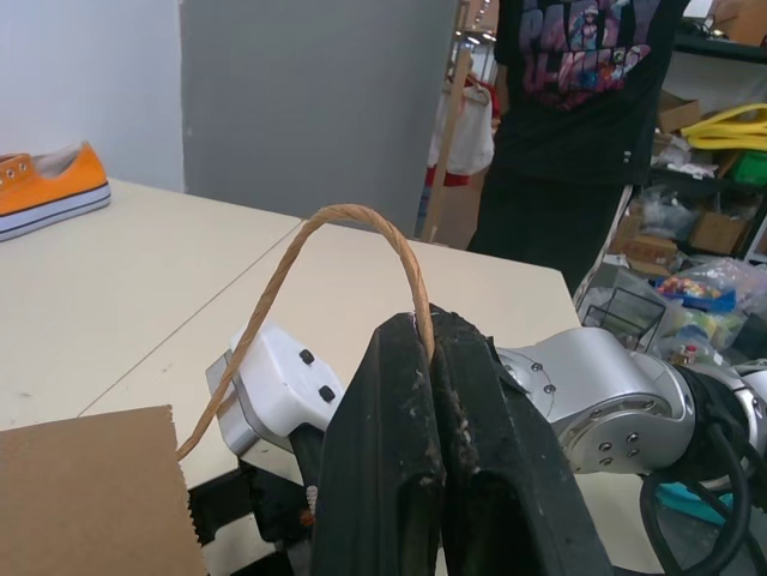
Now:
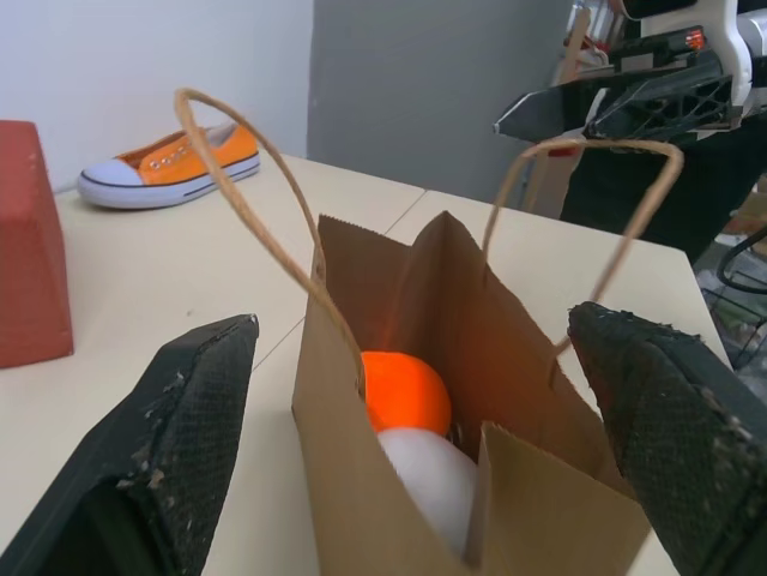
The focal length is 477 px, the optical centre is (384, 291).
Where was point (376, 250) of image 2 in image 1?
moved
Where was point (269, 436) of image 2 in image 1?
hidden
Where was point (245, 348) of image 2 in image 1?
on the gripper
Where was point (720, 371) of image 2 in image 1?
on the gripper
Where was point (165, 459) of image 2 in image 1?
on the gripper
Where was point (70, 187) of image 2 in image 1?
out of view
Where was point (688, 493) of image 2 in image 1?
on the gripper
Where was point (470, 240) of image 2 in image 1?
moved
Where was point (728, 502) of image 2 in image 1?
on the gripper
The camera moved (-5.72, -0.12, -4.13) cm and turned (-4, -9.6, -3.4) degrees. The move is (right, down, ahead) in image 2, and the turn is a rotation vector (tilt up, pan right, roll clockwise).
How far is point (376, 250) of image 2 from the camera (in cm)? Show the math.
In image 1: it moved, so can't triangulate
Depth ≈ 25.5 cm
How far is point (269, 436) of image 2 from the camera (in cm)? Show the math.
In image 1: hidden, so can't triangulate
Depth ≈ 31.3 cm
